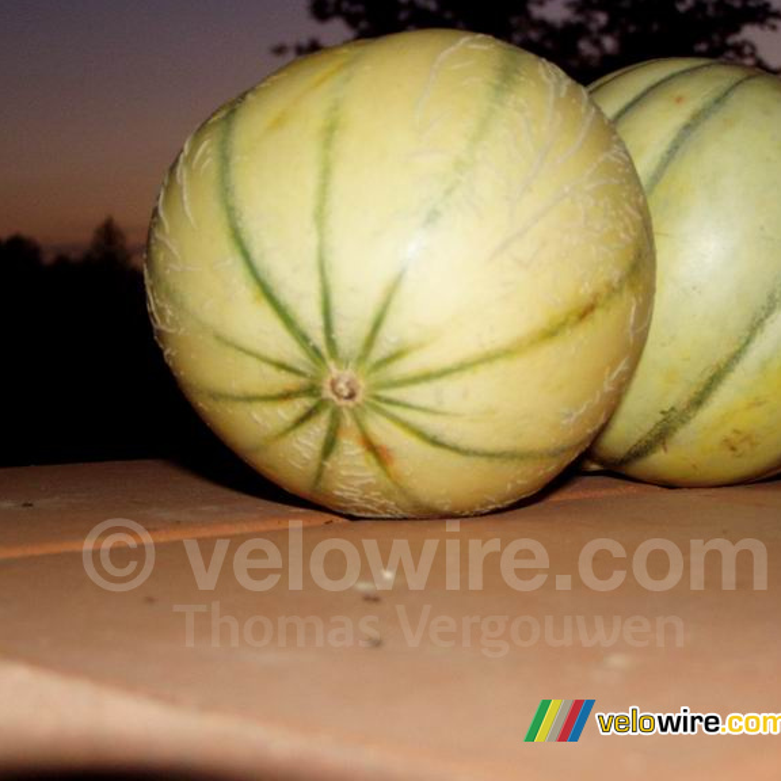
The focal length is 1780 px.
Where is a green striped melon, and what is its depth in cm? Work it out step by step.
Pixel: (403, 274)
Edge pixels: (151, 307), (651, 242)
Apparent size = √((651 − 151)² + (307 − 242)²) = 504 px
Real size ≈ 14.0 cm
Distance = focal length × real size / apparent size = 1780 × 14.0 / 504 = 49.4 cm
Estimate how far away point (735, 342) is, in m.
0.58
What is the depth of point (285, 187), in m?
0.49
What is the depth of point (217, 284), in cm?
49.9
